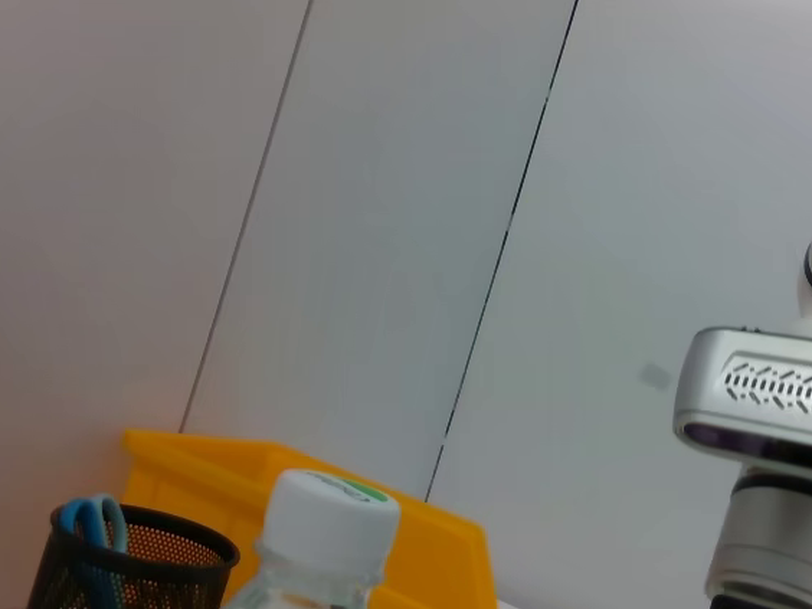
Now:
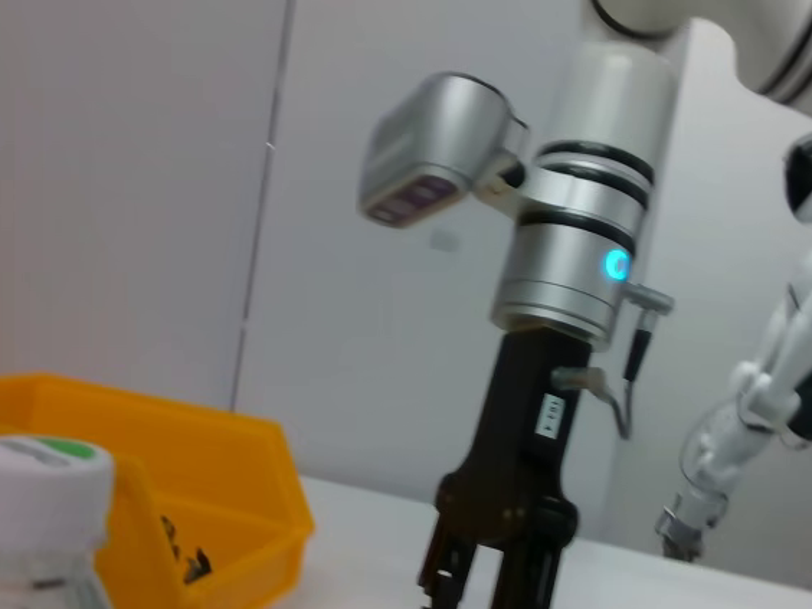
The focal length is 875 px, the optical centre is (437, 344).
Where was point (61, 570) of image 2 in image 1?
[345, 600]
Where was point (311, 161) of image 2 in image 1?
[536, 288]
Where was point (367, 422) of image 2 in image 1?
[555, 550]
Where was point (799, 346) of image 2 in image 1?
out of view
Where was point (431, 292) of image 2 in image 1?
[637, 428]
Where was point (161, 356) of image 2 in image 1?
[372, 450]
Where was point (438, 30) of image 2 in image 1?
[677, 178]
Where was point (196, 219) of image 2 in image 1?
[424, 328]
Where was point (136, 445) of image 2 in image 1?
hidden
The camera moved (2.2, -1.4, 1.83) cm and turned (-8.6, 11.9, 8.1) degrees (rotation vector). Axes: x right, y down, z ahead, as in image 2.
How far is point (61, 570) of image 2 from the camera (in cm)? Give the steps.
Match in image 1: (345, 600)
Lens distortion: small
Corrected for the turn = (345, 600) rotated by (8.6, -11.9, -8.1) degrees = (190, 493)
Parallax in x = 190 − 61 = 129 px
Pixels from centre = 190 − 437 = -247 px
Depth = (focal length × move right − pixels from centre × move ahead) ÷ parallax = (875 × 2.2 − (-247) × 1.83) ÷ 129 = (1925 − (-452.01)) ÷ 129 = 2377.01 ÷ 129 = 18.4 cm
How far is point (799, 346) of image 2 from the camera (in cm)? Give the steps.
Match in image 1: out of view, so can't triangulate
Depth by eye ≈ 187.8 cm
